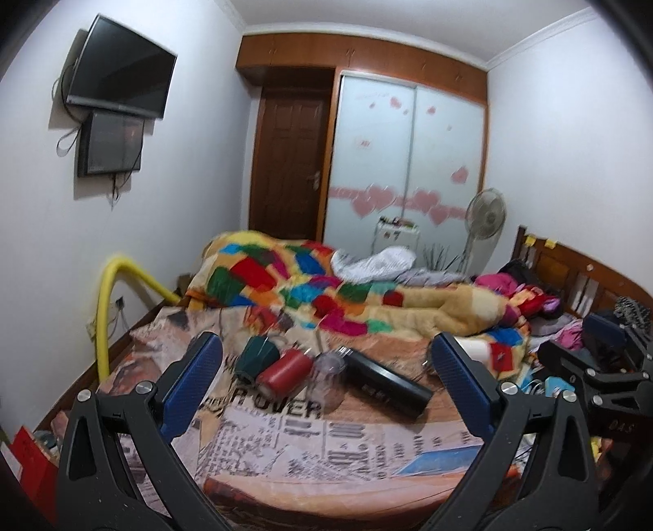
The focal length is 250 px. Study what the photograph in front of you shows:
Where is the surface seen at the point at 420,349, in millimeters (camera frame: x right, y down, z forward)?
(284, 258, 692)

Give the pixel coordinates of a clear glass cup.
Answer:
(326, 377)

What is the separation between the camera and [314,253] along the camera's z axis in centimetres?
123.5

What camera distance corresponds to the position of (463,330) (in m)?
0.761

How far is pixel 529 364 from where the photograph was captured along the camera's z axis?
29.01 inches

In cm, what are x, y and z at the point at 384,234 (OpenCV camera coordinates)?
(46.5, -23.2, 197.2)

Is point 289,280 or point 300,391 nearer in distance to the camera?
point 300,391

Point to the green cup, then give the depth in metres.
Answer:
(256,356), 0.420 metres

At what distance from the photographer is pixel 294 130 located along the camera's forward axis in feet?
8.463

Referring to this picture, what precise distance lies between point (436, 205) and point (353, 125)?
107.0cm

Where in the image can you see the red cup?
(285,369)

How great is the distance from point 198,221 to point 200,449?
196.4 cm

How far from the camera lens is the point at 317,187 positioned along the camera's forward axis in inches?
109.41

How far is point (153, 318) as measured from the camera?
1.340 m

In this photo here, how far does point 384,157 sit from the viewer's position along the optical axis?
2.081 m

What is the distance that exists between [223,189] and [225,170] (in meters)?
0.196

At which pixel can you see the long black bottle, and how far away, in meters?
(386, 382), 0.389 meters

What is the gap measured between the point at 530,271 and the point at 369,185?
152.6 cm

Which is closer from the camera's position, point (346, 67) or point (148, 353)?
point (148, 353)

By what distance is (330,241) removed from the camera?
2.346 m

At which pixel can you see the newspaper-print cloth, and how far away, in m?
[309, 445], 0.315 m
